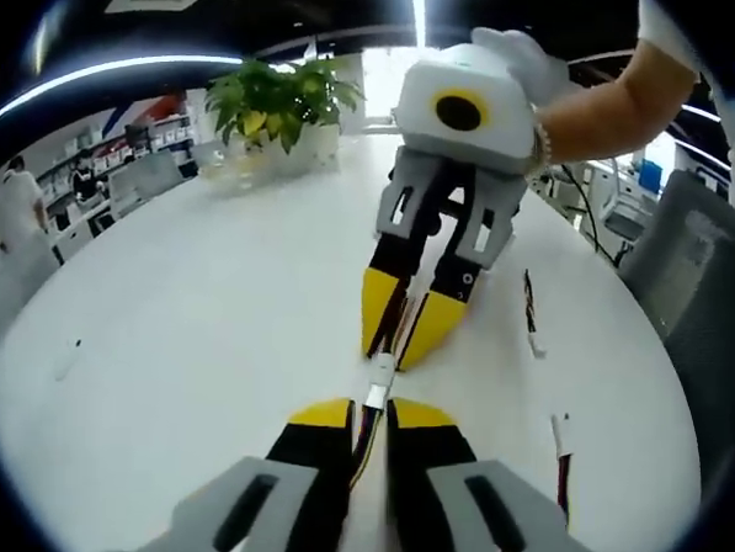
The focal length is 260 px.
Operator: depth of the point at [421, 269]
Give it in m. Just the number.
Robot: 0.227
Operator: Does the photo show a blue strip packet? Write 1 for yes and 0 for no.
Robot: 0
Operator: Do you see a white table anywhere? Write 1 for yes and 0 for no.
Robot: 1
